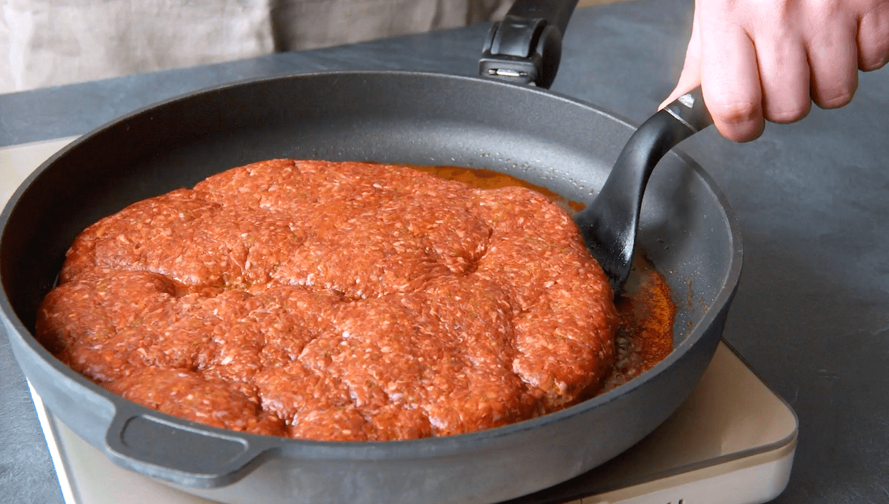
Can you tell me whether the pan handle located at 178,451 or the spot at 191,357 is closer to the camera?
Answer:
The pan handle located at 178,451.
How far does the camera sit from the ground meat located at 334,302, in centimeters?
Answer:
Approximately 48.4 cm.
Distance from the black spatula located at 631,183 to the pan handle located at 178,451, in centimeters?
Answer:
Just about 24.3 cm.
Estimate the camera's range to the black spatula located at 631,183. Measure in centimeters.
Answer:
That's 52.4 cm.
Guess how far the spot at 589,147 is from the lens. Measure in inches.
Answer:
Looks like 23.4 in.
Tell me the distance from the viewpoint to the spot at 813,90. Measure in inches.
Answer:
Estimated at 18.8 in.
